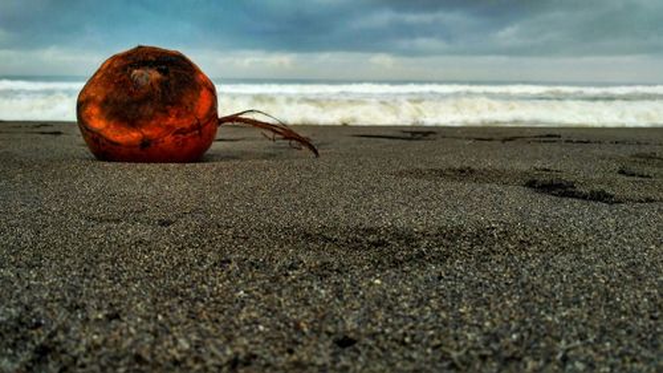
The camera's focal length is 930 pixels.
Input: What's the spatial distance between pixel (162, 90) and the dried stem seen at (269, 128)? [feet]
Output: 0.6 feet
Input: Where along the depth axis is pixel (127, 64), counting from the camera? [feet]
Output: 4.1 feet
Input: Estimate the distance from the camera to the weathered coconut. [feet]
Output: 4.0 feet
Input: Find the depth of the dried stem. [feet]
Output: 4.4 feet
Input: What's the distance from my viewpoint to pixel (162, 90)? [feet]
Output: 4.0 feet
Input: Can you tell how far pixel (187, 94) is from the camera? [feet]
Output: 4.0 feet
Input: How far is it from the weathered coconut seen at (154, 110) over to pixel (127, 64)? [feet]
Output: 0.3 feet
Input: Camera-to-pixel (109, 145) range? [feet]
Output: 4.0 feet
